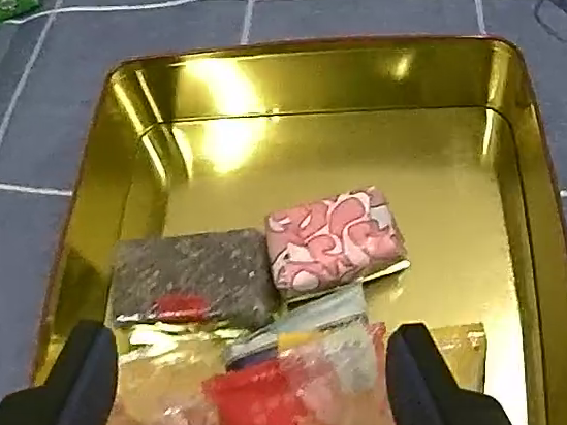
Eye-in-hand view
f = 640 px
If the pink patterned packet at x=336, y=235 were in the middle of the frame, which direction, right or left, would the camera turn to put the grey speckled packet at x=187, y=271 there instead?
Left.
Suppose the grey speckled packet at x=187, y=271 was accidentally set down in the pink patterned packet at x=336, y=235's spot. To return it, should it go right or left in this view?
Left.
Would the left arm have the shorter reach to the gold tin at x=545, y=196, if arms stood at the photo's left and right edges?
No.
